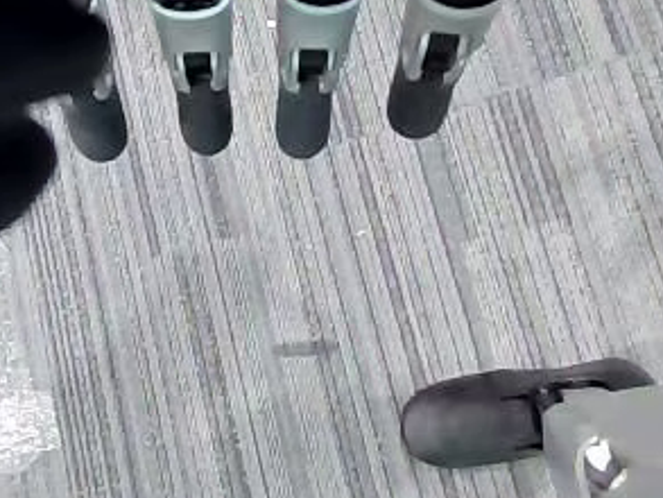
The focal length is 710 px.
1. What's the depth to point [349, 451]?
0.612 metres
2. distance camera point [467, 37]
0.156 metres
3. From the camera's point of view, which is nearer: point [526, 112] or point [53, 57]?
point [53, 57]
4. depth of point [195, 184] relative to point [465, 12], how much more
0.496 metres
